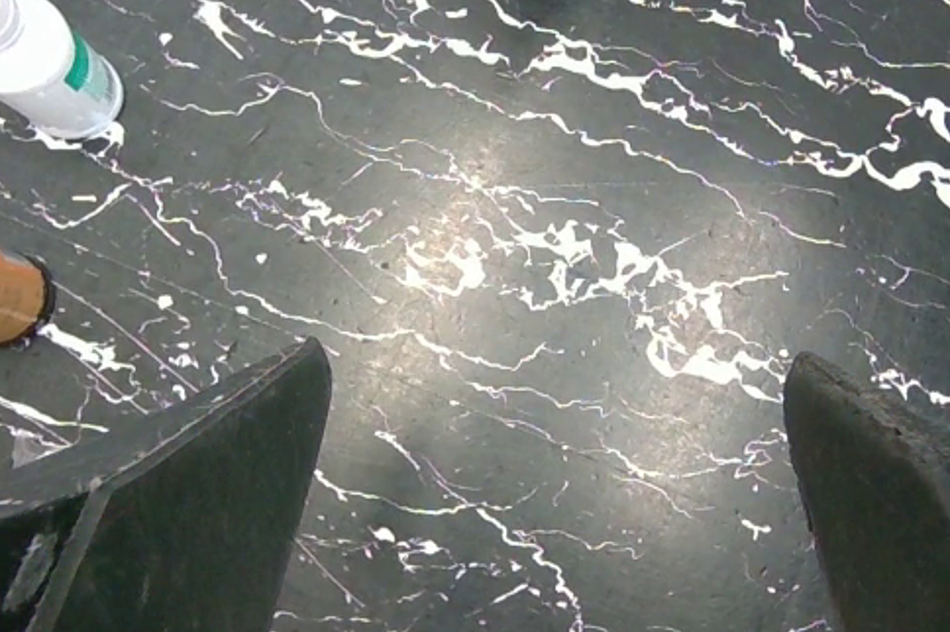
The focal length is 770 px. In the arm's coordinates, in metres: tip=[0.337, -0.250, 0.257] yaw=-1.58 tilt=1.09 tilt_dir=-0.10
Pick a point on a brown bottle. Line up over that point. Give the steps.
Brown bottle: at (0, 295)
Where the gripper would land: (474, 411)
Error right in the image: about -0.201 m
Error up in the image: about 0.044 m
Image right, in the arm's axes = (cos(yaw), sin(yaw)) = (cos(-1.58), sin(-1.58)) = (-0.009, -1.000)
Image up, in the arm's axes = (-sin(yaw), cos(yaw)) = (1.000, -0.009)
Move = error right * image right + error up * image up = -0.201 * (-0.009, -1.000) + 0.044 * (1.000, -0.009) = (0.046, 0.201) m
Target = tip + move = (0.337, -0.250) + (0.046, 0.201) = (0.383, -0.049) m
Distance to move = sqrt(0.046^2 + 0.201^2) = 0.206 m
Already lined up (within 0.02 m)? 0.206 >= 0.02, so no
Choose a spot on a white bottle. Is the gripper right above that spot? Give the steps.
White bottle: at (14, 50)
Where the gripper would land: (474, 411)
Error right in the image: about -0.192 m
Error up in the image: about 0.137 m
Image right, in the arm's axes = (cos(yaw), sin(yaw)) = (cos(-1.58), sin(-1.58)) = (-0.009, -1.000)
Image up, in the arm's axes = (-sin(yaw), cos(yaw)) = (1.000, -0.009)
Move = error right * image right + error up * image up = -0.192 * (-0.009, -1.000) + 0.137 * (1.000, -0.009) = (0.139, 0.191) m
Target = tip + move = (0.337, -0.250) + (0.139, 0.191) = (0.476, -0.059) m
Distance to move = sqrt(0.139^2 + 0.191^2) = 0.236 m
Lined up (within 0.02 m)? 0.236 >= 0.02, so no
